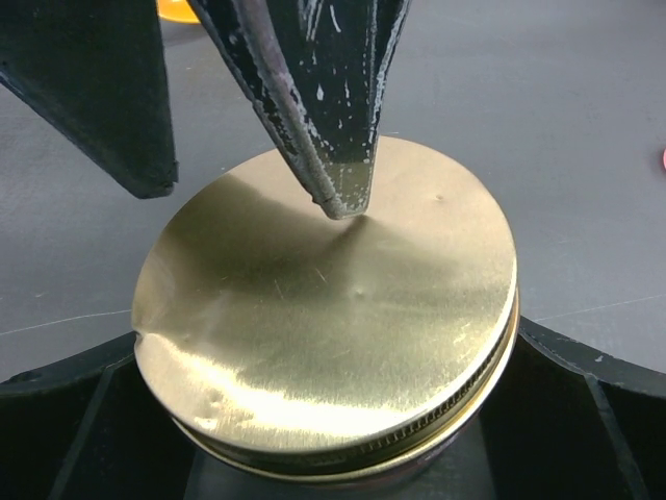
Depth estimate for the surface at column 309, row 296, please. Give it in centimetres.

Around 8cm.

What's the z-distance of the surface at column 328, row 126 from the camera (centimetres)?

7cm.

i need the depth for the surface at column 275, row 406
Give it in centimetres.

I'd estimate 7cm.

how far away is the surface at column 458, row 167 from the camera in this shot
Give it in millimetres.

Around 98mm.

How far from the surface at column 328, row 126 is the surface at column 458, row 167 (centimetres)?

It's about 4cm.

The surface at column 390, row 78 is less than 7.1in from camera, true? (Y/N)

N.

